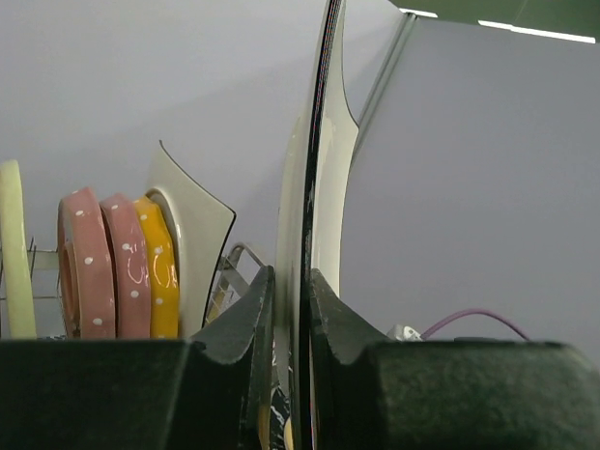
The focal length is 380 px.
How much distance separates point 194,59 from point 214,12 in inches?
3.60

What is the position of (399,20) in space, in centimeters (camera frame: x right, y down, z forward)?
(25.4, -52.1, 95.8)

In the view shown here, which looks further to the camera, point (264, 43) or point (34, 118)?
point (264, 43)

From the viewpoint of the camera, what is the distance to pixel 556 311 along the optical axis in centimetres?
70.0

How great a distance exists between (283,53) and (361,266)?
0.56m

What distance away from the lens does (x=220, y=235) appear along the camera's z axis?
335 mm

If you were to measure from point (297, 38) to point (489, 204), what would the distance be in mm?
547

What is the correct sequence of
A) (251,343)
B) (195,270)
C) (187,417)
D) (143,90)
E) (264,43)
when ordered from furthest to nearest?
(264,43) > (143,90) > (195,270) > (251,343) > (187,417)

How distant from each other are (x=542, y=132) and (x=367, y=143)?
41.4cm

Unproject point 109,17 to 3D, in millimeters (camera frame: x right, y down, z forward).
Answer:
(-306, -333, 602)

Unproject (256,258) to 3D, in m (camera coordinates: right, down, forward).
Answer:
(-0.067, 0.052, 0.585)

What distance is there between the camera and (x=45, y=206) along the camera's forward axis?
26.52 inches

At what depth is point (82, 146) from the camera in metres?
0.67

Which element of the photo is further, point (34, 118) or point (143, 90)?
point (143, 90)

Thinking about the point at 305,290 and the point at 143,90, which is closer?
the point at 305,290

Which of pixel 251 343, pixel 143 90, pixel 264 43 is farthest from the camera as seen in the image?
pixel 264 43

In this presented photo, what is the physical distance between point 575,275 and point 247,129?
0.72 metres

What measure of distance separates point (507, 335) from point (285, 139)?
0.65 metres

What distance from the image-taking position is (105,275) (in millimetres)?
320

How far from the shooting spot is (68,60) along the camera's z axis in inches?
23.41

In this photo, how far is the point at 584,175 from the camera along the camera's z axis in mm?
691

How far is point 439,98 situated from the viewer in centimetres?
89.9

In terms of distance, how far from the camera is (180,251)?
366 mm
